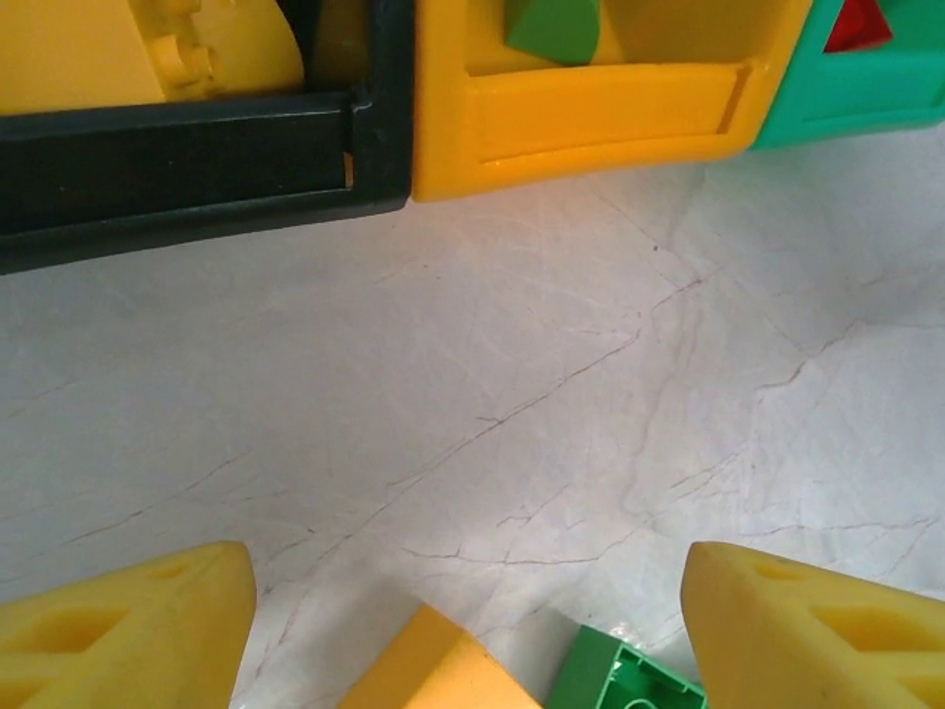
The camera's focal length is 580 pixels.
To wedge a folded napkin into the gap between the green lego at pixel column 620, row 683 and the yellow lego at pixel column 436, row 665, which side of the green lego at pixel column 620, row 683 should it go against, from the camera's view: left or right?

Left

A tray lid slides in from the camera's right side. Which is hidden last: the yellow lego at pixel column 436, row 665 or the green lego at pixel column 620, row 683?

The yellow lego

